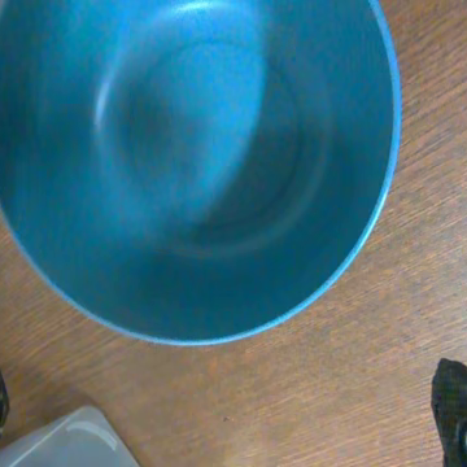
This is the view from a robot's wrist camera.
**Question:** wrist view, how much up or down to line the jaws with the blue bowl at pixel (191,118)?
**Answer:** up: 3.4 cm

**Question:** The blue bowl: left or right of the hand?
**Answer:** left

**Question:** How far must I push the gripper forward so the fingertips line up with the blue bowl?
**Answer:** around 15.3 cm

